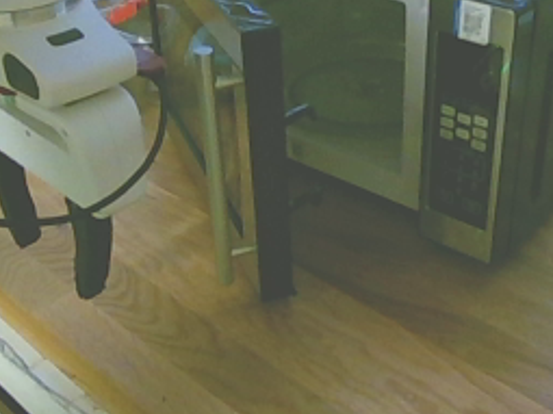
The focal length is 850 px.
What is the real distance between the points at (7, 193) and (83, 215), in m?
0.106
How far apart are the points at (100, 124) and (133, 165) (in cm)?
3.6
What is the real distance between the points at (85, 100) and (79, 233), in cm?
10.9
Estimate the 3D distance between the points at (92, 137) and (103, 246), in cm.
11.8
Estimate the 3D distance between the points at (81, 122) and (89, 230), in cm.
10.5
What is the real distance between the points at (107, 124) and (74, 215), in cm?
9.0
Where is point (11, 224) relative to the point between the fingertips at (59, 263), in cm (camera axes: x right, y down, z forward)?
-3.8, -2.9, 0.6
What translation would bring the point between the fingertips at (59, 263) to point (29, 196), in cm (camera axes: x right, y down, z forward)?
-2.5, -5.0, 0.5
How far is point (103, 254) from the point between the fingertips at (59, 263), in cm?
6.3
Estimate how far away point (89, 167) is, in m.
0.503
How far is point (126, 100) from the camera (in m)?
0.516
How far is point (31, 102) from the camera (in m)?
0.507
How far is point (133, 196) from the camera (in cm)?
53.2
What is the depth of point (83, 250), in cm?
57.7
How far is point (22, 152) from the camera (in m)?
0.565
